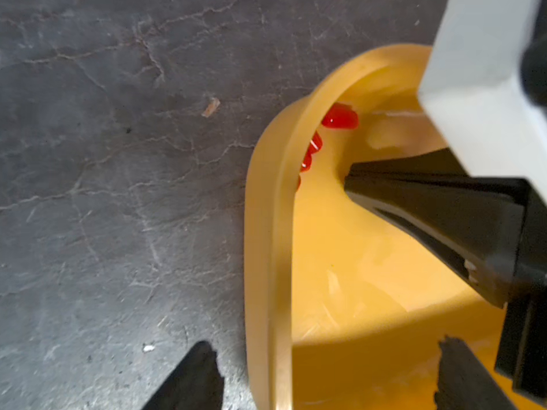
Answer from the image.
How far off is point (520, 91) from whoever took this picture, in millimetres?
55 millimetres
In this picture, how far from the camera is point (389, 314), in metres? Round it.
0.20 metres
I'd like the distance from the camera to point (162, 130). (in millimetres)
153 millimetres
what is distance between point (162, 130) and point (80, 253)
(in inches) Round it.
2 inches
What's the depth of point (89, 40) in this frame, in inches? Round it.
5 inches
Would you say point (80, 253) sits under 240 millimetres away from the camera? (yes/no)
Yes
